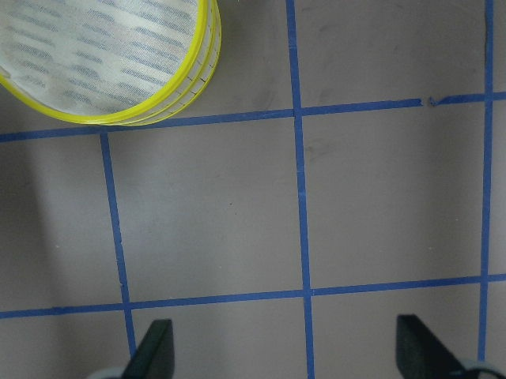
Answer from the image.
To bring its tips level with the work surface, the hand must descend 31.5 cm.
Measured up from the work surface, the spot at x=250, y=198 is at 0.0 cm.
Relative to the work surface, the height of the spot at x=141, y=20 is 8.4 cm.
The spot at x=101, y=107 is 8.7 cm above the work surface.
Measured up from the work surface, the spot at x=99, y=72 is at 8.4 cm.
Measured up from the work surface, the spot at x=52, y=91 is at 9.1 cm.
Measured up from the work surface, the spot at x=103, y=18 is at 8.4 cm.
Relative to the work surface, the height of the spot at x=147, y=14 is 8.5 cm.
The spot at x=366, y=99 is 0.0 cm above the work surface.
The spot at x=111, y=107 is 8.6 cm above the work surface.
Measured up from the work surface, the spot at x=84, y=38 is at 8.4 cm.
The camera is 46.2 cm above the work surface.
